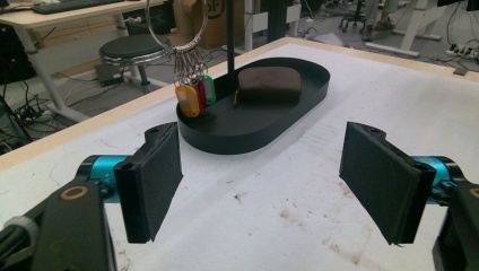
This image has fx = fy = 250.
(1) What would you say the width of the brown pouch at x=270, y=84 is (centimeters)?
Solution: 10.2 cm
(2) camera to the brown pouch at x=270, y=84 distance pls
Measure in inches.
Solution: 16.1 in
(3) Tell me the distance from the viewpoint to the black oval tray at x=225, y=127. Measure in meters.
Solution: 0.356 m
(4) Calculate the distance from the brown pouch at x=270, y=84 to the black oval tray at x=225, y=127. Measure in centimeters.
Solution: 11.6 cm
